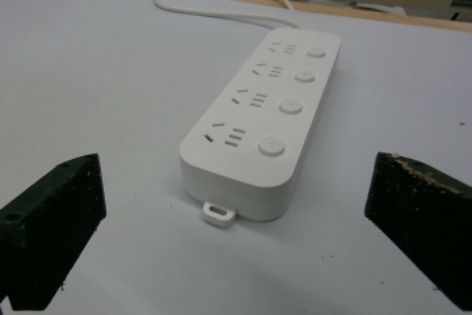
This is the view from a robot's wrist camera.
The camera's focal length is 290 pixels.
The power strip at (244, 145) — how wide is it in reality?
6.8 centimeters.
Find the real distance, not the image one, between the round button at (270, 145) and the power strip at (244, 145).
1.5 centimeters.
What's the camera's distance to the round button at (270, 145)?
16.3 centimeters.
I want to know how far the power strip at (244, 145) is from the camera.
16.8 centimeters.
